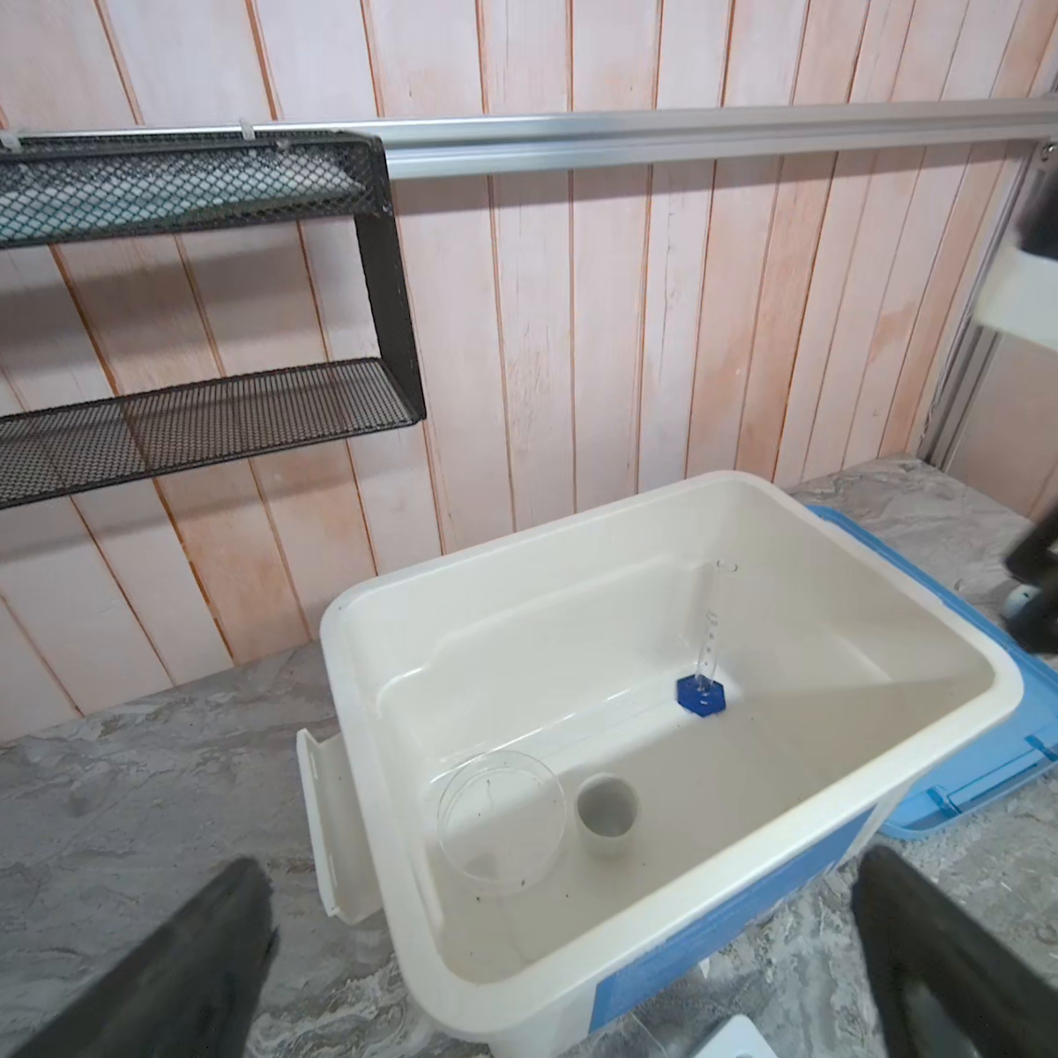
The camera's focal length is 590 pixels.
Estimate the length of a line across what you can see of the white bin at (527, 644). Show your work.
Physical size ≈ 34.8 cm
Edge pixels: (331, 912), (855, 541)
Apparent size = √((855 − 331)² + (912 − 541)²) = 642 px
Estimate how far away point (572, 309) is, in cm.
52.4
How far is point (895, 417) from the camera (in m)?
0.800
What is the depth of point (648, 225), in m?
0.518
